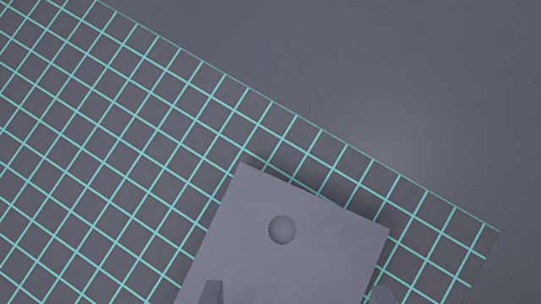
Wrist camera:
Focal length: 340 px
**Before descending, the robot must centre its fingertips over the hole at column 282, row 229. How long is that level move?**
2cm

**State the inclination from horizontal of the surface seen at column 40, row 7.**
0 deg

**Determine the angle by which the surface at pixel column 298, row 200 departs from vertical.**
90 deg

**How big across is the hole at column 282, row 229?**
3cm

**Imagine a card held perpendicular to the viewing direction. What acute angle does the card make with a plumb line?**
80 deg

